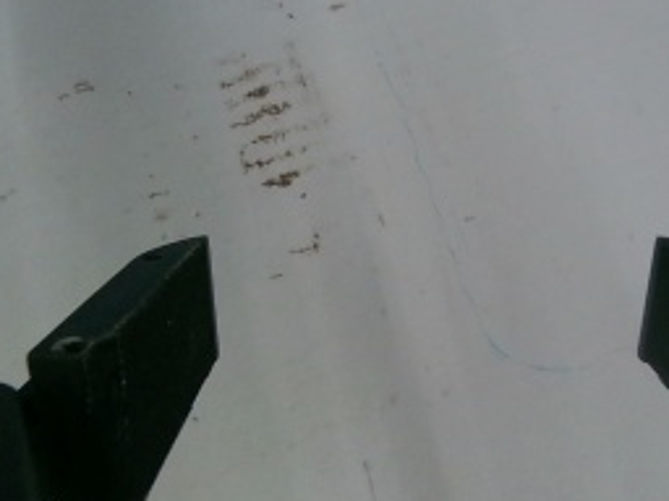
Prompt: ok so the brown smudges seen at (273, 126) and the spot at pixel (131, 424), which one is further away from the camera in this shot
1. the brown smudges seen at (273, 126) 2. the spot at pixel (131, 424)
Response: 1. the brown smudges seen at (273, 126)

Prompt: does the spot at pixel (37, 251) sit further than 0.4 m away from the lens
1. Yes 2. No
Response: 2. No

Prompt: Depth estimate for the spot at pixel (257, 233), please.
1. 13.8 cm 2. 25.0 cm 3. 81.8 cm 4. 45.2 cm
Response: 2. 25.0 cm

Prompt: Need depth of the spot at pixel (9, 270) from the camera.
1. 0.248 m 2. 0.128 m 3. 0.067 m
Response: 1. 0.248 m

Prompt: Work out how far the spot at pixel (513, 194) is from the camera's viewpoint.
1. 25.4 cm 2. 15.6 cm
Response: 1. 25.4 cm

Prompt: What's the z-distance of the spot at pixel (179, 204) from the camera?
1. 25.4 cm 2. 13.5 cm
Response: 1. 25.4 cm

